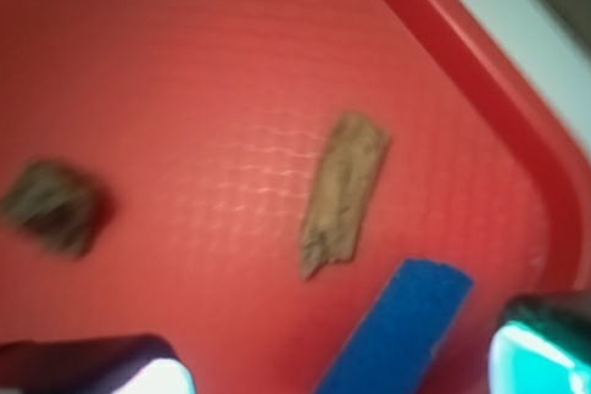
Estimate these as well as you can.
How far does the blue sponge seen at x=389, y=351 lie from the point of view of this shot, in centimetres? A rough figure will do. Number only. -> 14
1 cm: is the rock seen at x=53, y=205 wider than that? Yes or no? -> yes
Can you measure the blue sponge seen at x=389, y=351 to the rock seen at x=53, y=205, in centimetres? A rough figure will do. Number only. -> 13
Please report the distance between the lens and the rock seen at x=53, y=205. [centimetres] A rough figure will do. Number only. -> 13
